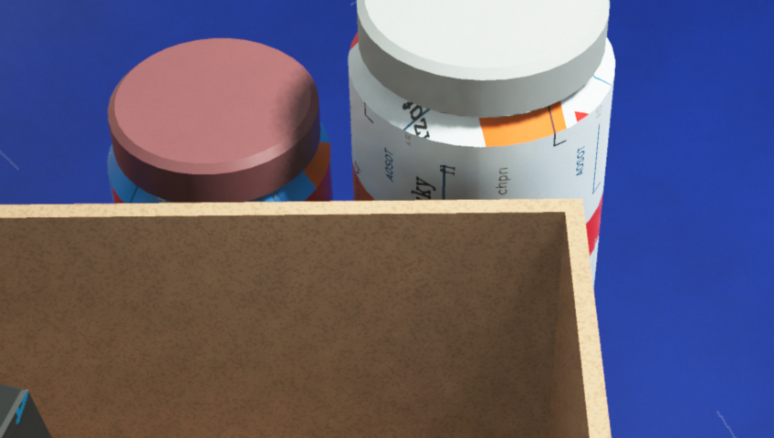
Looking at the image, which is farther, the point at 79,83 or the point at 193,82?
the point at 79,83

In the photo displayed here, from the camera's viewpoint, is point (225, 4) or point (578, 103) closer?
point (578, 103)

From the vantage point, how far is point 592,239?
45.3 cm

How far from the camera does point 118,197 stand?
45.9 cm

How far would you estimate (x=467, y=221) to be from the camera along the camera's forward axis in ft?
1.317

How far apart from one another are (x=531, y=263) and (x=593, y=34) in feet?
0.185

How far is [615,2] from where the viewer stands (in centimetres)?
65.9

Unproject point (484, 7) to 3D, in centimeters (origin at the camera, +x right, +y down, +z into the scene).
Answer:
(2.3, -5.1, 41.2)

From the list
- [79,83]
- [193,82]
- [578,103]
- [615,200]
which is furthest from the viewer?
[79,83]

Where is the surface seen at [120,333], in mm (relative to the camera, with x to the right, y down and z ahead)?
(-67, 29, 428)

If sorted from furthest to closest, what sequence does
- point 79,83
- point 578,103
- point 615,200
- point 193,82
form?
point 79,83 → point 615,200 → point 193,82 → point 578,103

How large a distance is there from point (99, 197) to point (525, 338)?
0.676 feet

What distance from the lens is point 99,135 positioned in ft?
1.989

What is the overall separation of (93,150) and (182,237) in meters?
0.205

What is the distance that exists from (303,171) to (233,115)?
0.080ft

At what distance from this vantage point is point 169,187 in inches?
17.44

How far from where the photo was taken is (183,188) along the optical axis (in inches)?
17.39

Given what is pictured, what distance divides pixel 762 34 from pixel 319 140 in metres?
0.246

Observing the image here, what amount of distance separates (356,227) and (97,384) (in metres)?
0.088

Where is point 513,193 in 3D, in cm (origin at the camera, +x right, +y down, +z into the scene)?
(3.1, -0.6, 41.7)

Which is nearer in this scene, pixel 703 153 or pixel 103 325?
pixel 103 325

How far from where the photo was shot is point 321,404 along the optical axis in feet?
1.465

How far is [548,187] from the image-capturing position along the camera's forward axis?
420mm
